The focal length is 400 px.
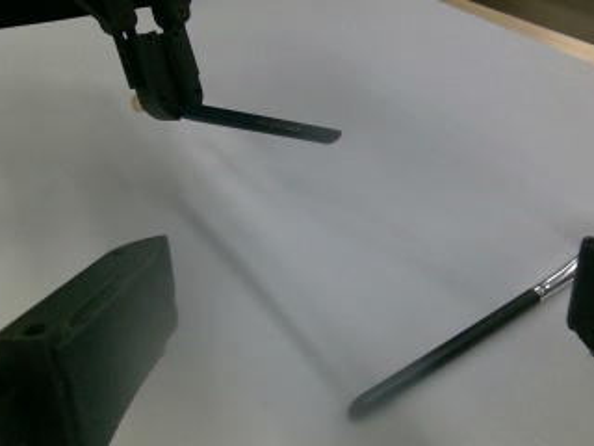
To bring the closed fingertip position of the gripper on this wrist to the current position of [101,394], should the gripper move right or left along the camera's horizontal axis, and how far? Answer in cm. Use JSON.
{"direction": "left", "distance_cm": 4.9}

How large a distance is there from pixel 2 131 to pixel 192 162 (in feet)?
0.516

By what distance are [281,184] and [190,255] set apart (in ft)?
0.234

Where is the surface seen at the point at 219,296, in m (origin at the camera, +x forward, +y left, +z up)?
(0.196, 0.036, -0.035)

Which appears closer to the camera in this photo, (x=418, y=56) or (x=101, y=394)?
(x=101, y=394)

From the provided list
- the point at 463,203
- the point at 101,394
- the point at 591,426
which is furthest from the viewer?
the point at 463,203

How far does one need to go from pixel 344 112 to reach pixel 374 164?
70mm

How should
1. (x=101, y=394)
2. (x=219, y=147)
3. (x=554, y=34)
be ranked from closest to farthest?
(x=101, y=394)
(x=219, y=147)
(x=554, y=34)

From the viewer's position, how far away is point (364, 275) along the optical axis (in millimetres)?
197

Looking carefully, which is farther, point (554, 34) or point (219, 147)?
point (554, 34)

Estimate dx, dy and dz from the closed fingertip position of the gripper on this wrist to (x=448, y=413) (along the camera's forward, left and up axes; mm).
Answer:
(37, -38, -66)

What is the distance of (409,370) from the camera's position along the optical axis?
15.7 cm

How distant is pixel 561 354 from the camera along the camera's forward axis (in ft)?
0.524

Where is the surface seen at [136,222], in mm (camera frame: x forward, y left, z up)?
(237, 90, 1)

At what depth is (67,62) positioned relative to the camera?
40.3cm

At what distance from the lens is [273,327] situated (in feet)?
0.593

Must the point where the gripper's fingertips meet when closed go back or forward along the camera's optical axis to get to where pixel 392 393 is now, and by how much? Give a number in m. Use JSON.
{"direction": "forward", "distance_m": 0.042}

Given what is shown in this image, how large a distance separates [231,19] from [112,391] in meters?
0.481

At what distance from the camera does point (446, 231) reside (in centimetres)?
21.5

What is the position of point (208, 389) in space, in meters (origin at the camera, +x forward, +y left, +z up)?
(0.164, 0.035, -0.066)

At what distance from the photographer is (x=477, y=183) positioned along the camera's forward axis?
242 millimetres

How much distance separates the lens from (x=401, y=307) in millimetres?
183

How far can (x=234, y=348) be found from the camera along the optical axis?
176 millimetres

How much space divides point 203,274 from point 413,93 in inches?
9.02

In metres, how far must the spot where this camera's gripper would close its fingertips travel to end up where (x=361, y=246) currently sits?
0.101

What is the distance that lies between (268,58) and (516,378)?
0.341 m

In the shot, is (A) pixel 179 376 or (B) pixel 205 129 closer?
(A) pixel 179 376
